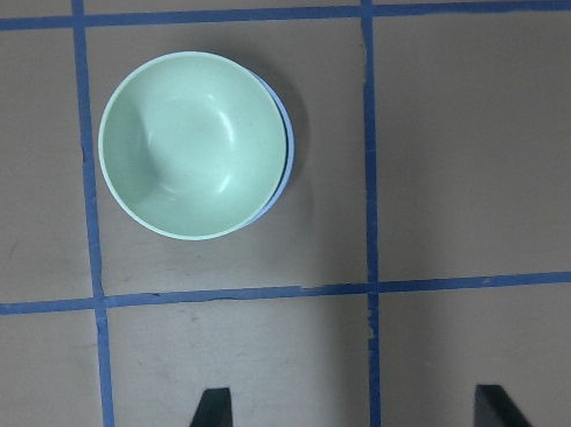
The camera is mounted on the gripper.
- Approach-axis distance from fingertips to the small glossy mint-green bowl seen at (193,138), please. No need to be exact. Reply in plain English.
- The forward distance from the fingertips along the gripper's axis to the small glossy mint-green bowl seen at (193,138) is 30 cm.
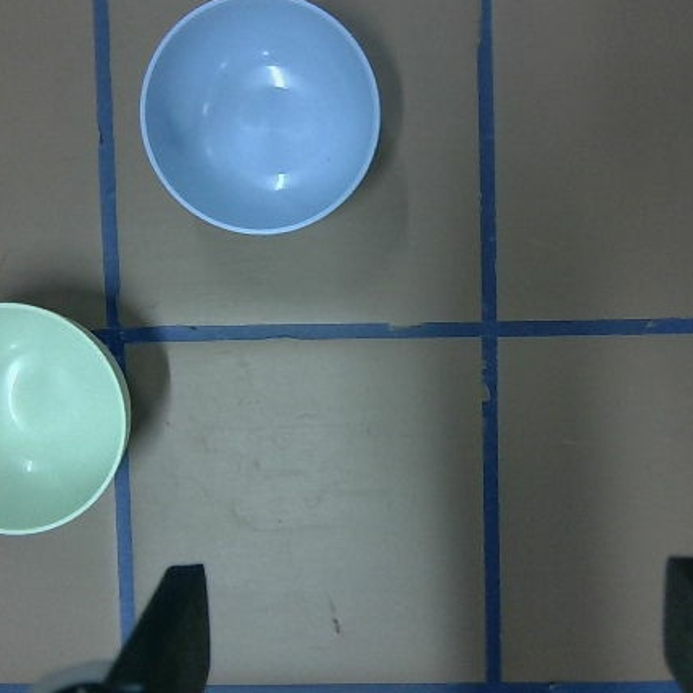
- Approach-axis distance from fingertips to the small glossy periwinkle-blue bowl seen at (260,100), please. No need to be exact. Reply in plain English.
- The forward distance from the fingertips along the gripper's axis to the small glossy periwinkle-blue bowl seen at (260,100) is 32 cm.
